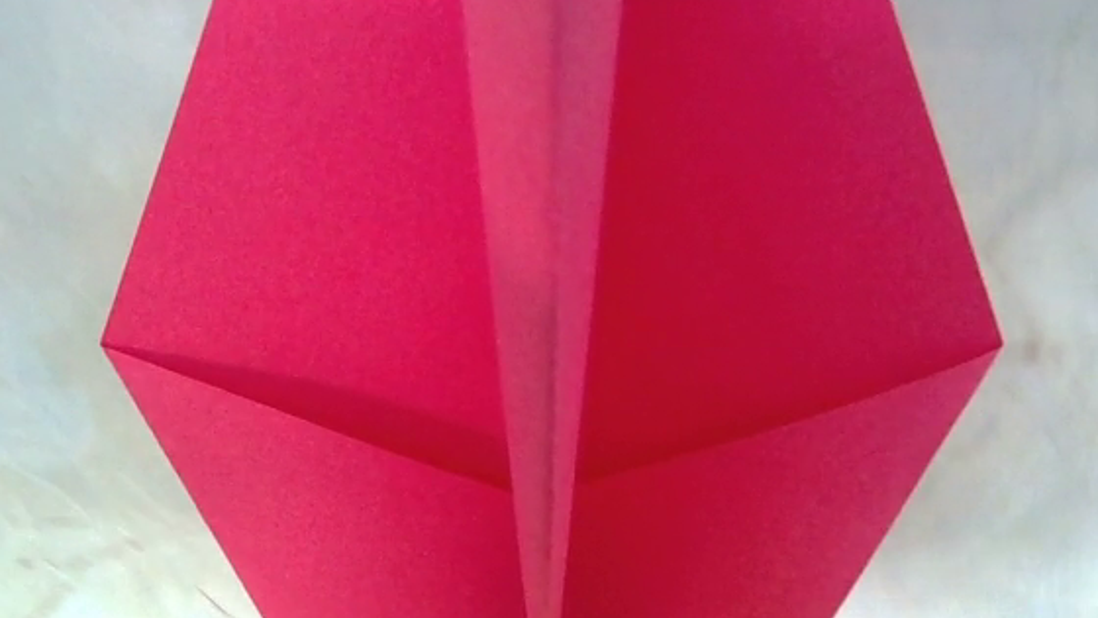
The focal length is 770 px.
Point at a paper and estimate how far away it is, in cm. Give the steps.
Position in the image: (583, 352)
Edge pixels: (106, 333), (997, 333)
Apparent span = 997 - 106 = 891 px
Actual span ≈ 10.4 cm
Depth = focal length * actual span / apparent span = 770 * 10.4 / 891 = 9.0 cm
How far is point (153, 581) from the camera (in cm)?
13.7
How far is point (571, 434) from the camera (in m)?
0.088
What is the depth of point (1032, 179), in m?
0.109
